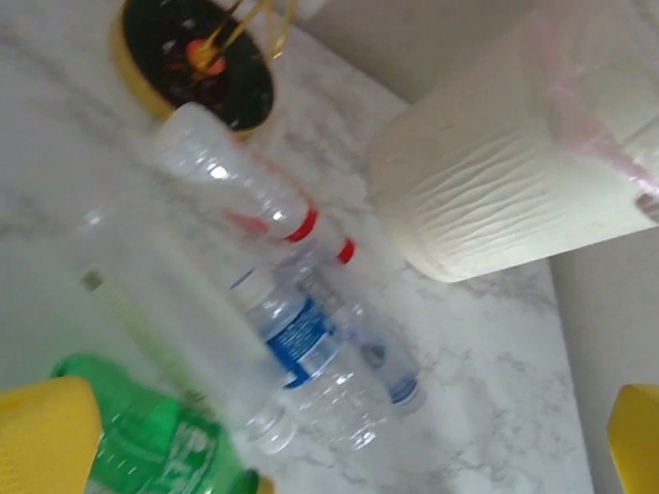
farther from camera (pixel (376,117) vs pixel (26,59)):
pixel (376,117)
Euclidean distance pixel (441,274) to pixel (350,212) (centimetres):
14
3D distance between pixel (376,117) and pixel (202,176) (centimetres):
33
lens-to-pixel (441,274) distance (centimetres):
60
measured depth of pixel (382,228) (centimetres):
58
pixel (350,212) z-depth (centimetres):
56
